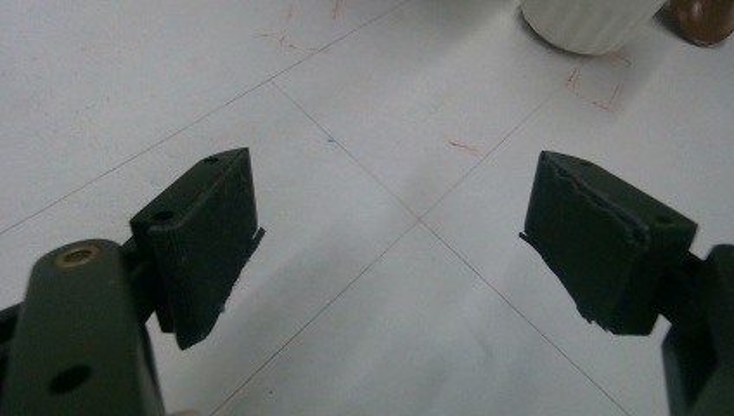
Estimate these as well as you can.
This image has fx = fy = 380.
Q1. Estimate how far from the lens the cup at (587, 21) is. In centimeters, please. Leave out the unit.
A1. 17.7

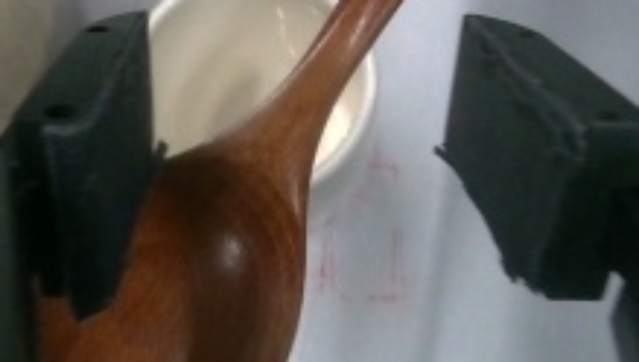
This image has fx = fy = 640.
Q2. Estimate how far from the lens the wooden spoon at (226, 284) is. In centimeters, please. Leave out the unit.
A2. 9.3

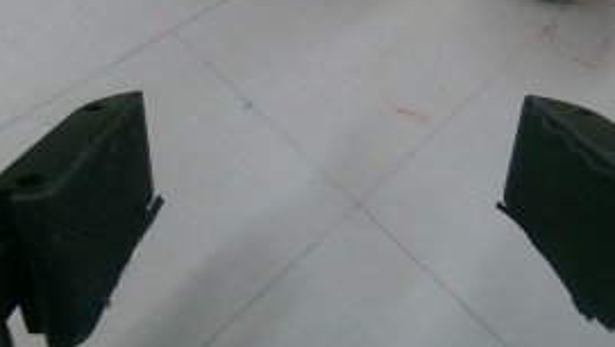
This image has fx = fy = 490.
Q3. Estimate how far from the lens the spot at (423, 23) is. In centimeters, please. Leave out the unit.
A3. 19.7

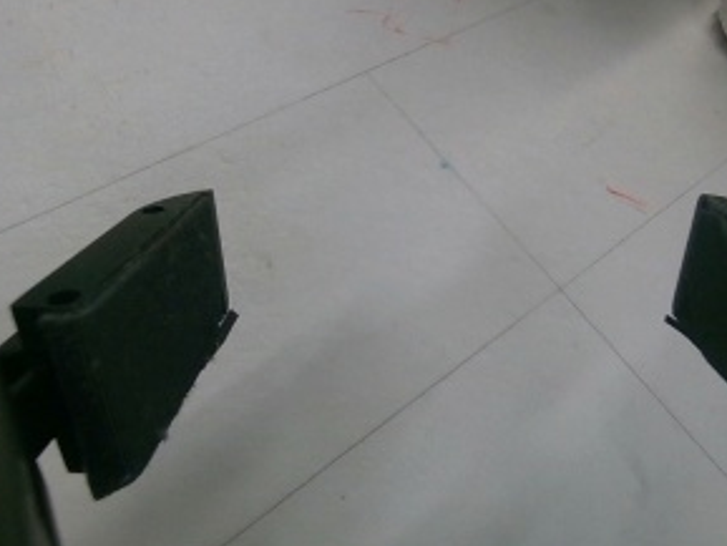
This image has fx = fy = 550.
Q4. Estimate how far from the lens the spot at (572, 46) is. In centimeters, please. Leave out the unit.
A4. 19.1

